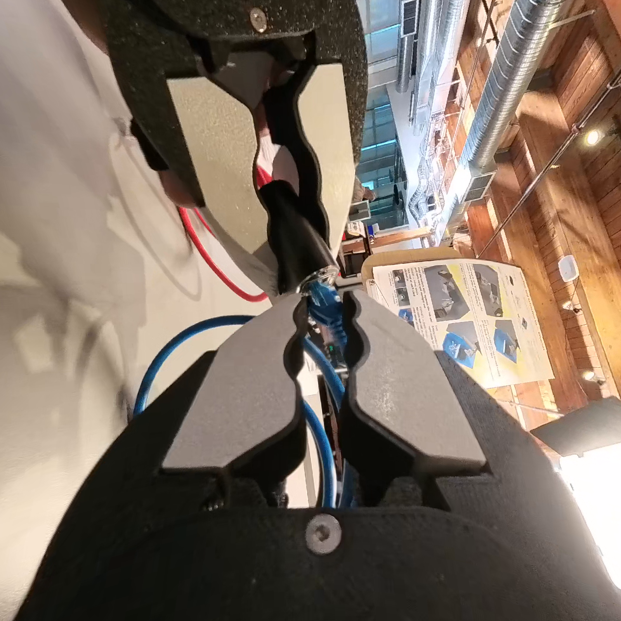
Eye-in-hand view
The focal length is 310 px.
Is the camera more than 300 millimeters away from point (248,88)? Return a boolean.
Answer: False
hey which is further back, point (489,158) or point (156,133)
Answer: Point (489,158)
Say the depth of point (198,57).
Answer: 118 millimeters
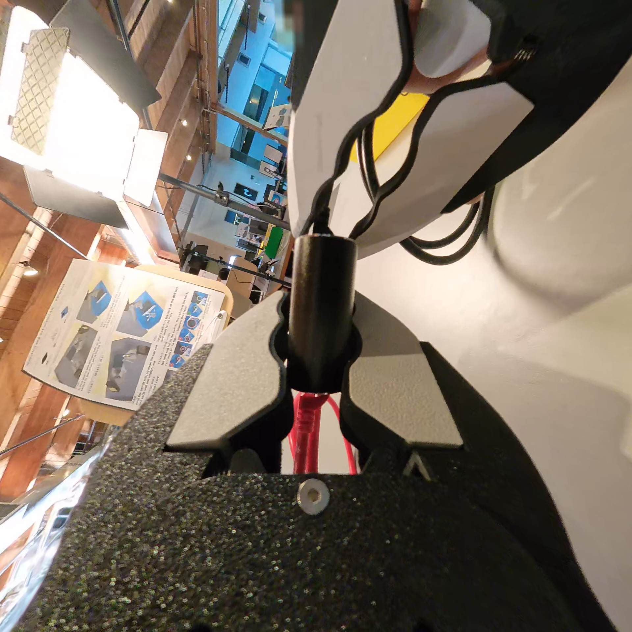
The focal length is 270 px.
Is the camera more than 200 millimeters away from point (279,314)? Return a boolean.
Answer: False
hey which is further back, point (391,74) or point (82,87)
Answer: Point (82,87)
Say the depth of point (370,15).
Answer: 78 millimeters
